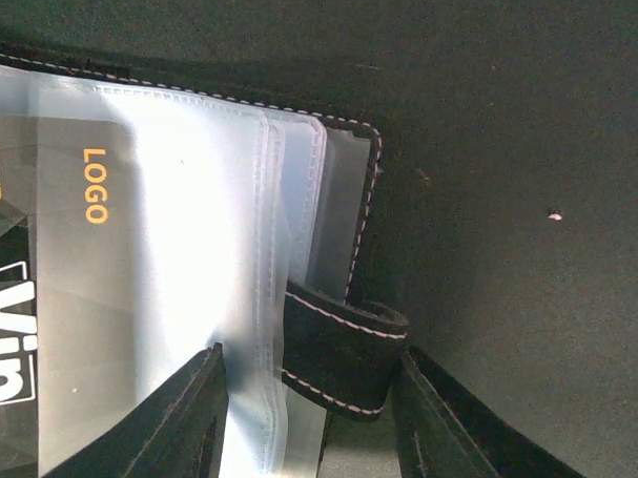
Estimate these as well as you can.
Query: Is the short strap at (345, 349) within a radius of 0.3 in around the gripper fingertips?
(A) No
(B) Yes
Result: A
